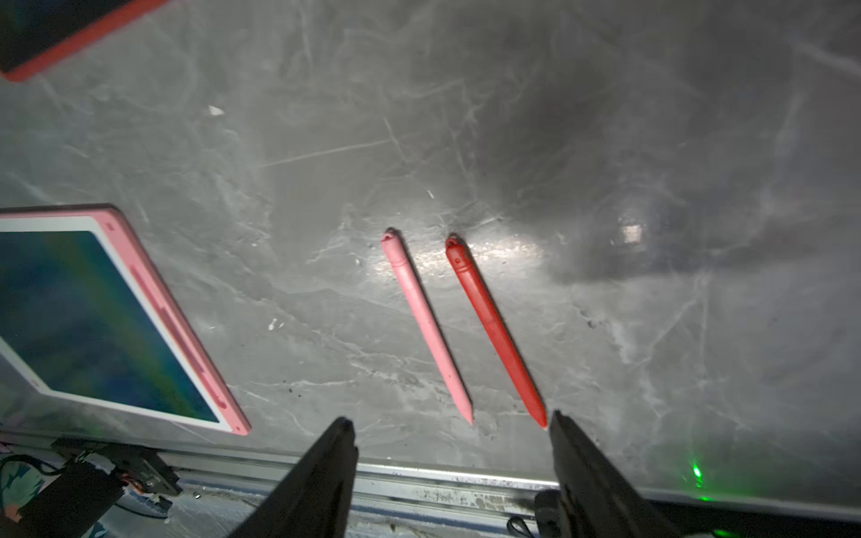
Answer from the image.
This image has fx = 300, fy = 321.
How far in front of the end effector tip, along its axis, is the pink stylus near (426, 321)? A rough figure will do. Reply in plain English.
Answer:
Moving straight along its axis, the tool tip reaches the level of the pink stylus near (426, 321) after 6 cm.
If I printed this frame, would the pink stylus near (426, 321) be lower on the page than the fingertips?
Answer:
No.
